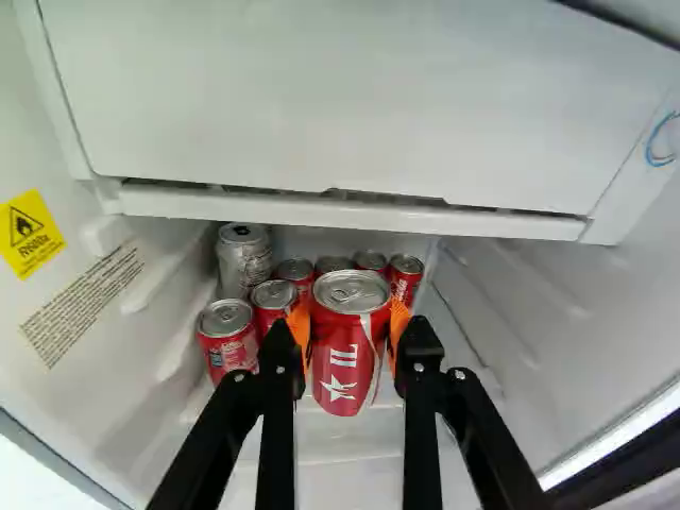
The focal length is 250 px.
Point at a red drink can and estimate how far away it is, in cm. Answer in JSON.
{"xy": [367, 259], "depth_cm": 39.0}
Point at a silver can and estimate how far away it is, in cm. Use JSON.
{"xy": [244, 244], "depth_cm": 28.9}
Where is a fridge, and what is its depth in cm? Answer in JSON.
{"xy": [548, 291], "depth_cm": 28.1}
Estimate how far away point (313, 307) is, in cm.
17.4
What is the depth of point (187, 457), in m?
0.088
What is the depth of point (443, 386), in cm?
12.2
